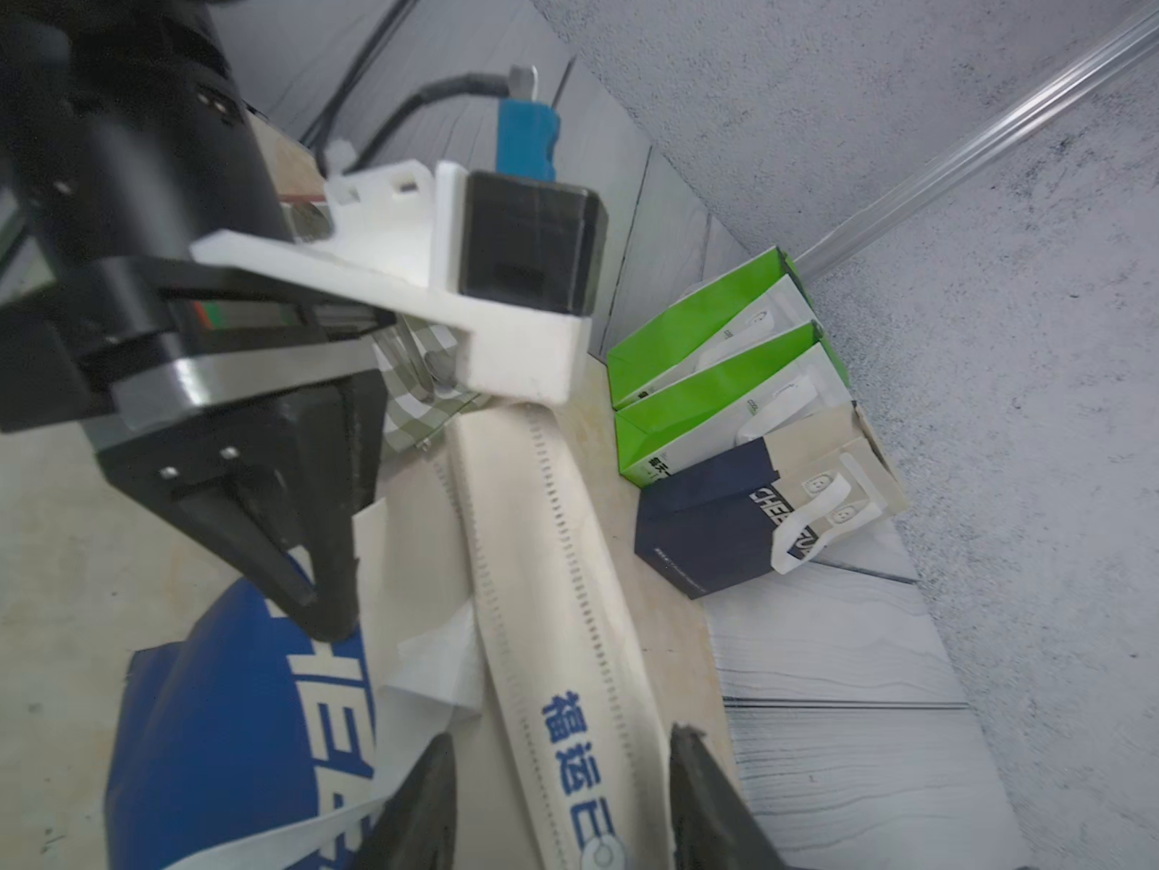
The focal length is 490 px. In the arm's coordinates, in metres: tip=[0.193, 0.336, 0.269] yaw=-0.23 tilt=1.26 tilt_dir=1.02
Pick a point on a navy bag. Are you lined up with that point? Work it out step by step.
Navy bag: pixel (246, 717)
Spot straight below the gripper: (342, 787)
Offset right in the picture: about -0.026 m
Offset up in the picture: about 0.020 m
Picture right, in the arm's axes = (cos(yaw), sin(yaw)) = (cos(-0.23), sin(-0.23)) = (0.974, -0.228)
Picture up, in the arm's axes = (-sin(yaw), cos(yaw)) = (0.228, 0.974)
Move = offset right * picture right + offset up * picture up = -0.026 * (0.974, -0.228) + 0.020 * (0.228, 0.974) = (-0.021, 0.025) m
Goal = tip + move = (0.193, 0.336) + (-0.021, 0.025) = (0.172, 0.361) m
Distance to move = sqrt((-0.021)^2 + 0.025^2) = 0.033 m
Lined up (within 0.02 m)? 0.033 >= 0.02, so no
